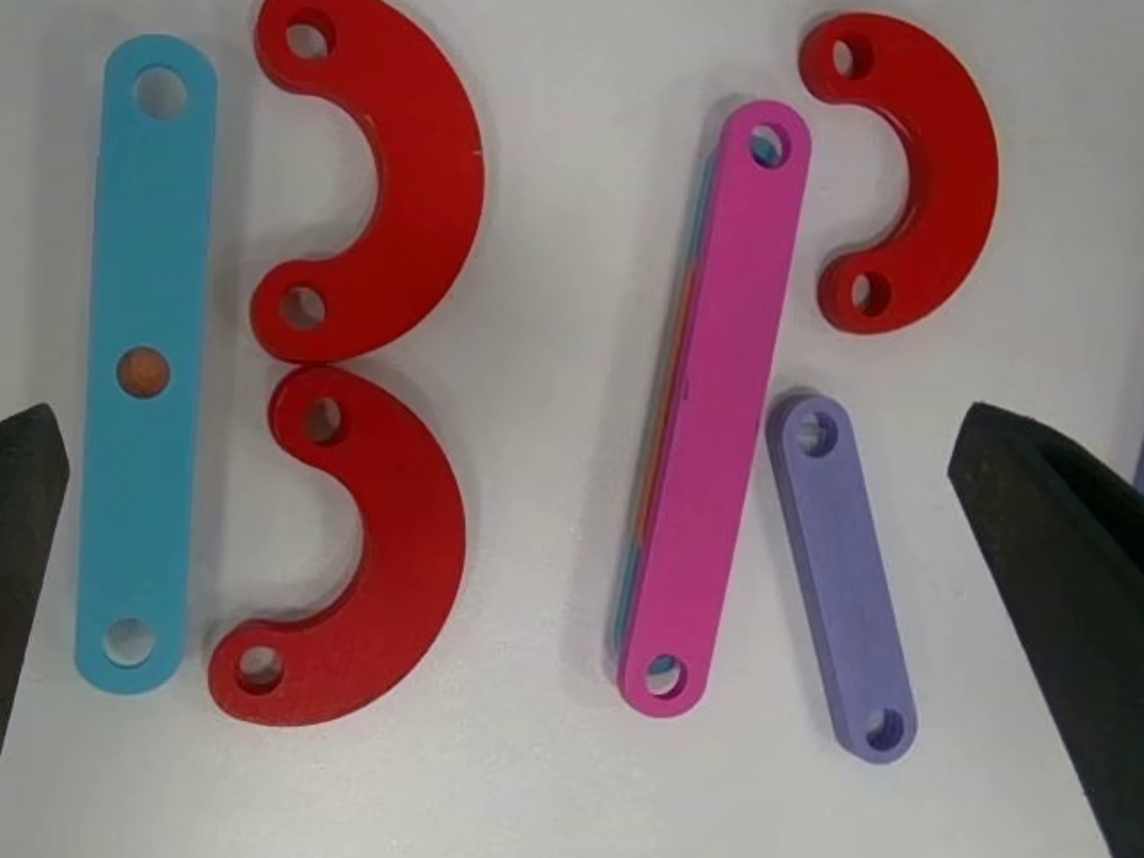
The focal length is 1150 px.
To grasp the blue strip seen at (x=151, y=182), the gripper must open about 20 millimetres.
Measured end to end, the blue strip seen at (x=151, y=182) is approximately 120 millimetres.
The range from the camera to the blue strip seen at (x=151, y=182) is 206 millimetres.
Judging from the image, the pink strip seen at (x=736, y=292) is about 131 millimetres long.
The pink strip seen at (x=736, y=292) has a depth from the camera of 239 millimetres.
